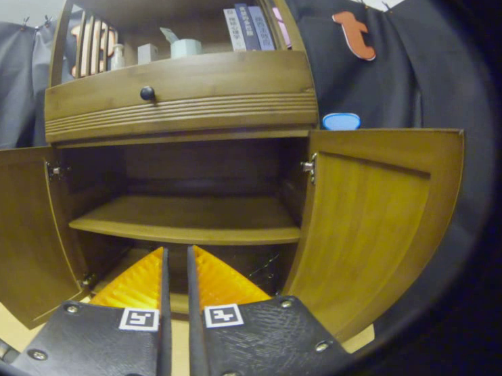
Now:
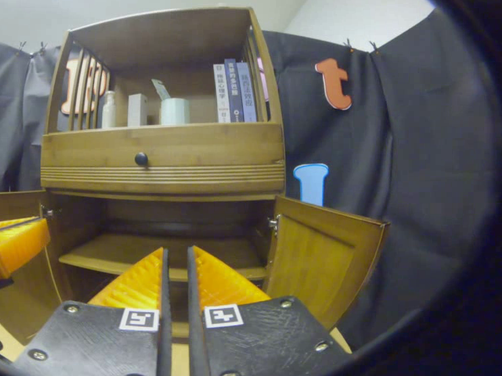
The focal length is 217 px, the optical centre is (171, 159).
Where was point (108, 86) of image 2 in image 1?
[117, 44]
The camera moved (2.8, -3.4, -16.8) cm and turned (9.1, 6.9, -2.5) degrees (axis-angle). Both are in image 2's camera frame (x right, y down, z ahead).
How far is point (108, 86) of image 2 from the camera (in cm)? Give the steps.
Same point in image 1: (117, 44)
Lens distortion: too large to triangulate
Depth by eye ≈ 89.3 cm
